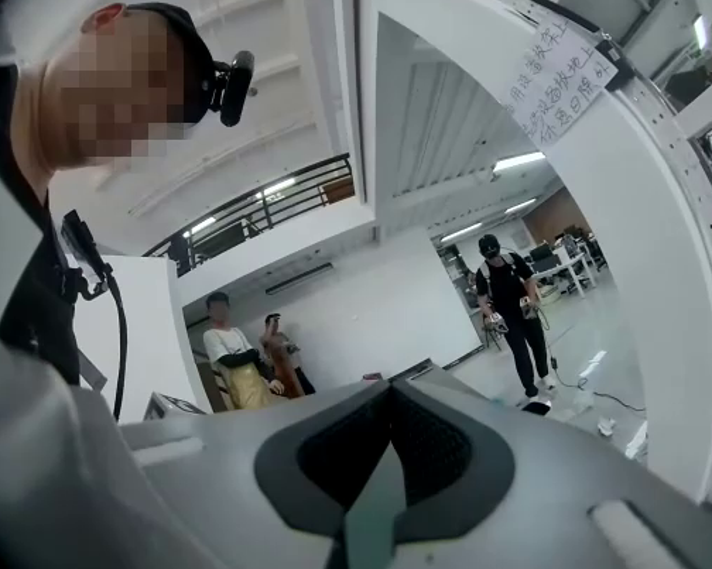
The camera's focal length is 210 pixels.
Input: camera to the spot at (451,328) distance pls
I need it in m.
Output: About 3.651 metres.
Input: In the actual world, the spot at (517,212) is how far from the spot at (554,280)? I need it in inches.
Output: About 87.7 inches.
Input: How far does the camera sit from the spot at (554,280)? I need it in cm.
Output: About 351.8 centimetres.
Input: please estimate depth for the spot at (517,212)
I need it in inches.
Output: About 182.5 inches.
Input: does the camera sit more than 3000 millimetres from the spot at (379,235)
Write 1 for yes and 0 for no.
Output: 1
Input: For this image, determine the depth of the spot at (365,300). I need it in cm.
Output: About 385.4 centimetres.
